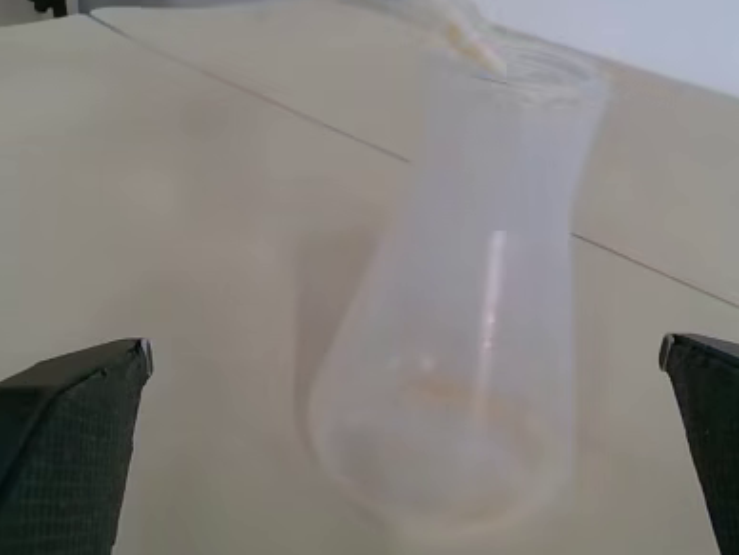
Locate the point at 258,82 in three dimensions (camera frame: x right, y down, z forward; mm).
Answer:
(-75, -130, 514)

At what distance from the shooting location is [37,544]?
0.065 meters

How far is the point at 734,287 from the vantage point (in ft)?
1.135

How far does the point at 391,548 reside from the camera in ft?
0.636

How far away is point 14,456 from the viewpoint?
64mm

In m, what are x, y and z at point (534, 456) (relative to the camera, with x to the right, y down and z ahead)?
(0.049, 0.053, 0.219)

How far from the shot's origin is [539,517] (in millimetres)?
203

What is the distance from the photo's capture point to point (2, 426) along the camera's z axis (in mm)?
68

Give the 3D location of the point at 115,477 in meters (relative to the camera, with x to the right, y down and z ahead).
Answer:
(-0.030, 0.023, 0.087)

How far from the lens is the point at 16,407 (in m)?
0.071

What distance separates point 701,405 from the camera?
0.301 ft

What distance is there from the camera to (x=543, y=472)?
0.215m
